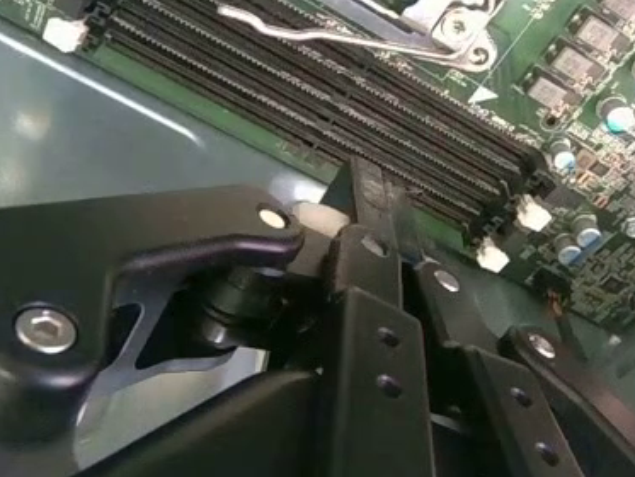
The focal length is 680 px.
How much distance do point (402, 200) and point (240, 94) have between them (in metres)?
0.084

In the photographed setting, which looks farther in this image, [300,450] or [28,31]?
[28,31]

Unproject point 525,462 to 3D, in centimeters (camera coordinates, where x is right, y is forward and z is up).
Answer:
(2.5, 8.0, -2.7)

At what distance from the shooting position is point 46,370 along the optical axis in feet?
0.218

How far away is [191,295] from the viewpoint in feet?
0.350

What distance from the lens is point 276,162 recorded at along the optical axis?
22.5cm

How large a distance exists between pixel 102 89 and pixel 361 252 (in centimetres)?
12.6

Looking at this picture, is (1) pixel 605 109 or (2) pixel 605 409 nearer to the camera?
(2) pixel 605 409

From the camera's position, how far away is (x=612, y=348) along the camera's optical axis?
25.8 centimetres

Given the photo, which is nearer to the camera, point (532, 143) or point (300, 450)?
point (300, 450)

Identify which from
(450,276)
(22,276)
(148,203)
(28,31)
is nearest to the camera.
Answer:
(22,276)

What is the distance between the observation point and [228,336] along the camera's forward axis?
0.110m

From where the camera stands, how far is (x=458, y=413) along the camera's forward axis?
96mm

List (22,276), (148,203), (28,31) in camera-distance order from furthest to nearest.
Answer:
(28,31) → (148,203) → (22,276)

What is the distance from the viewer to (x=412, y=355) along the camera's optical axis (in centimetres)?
9.1

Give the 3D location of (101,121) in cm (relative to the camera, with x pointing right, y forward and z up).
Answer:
(-6.4, 19.9, 3.5)

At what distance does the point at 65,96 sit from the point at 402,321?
0.469 feet

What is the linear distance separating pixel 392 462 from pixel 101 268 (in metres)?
0.041

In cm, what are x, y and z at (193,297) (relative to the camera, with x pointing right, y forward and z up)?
(-2.0, 10.7, -0.9)

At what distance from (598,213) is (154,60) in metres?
0.156

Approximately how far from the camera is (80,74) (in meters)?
0.205

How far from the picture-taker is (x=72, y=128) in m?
0.192

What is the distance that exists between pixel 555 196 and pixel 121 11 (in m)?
0.141
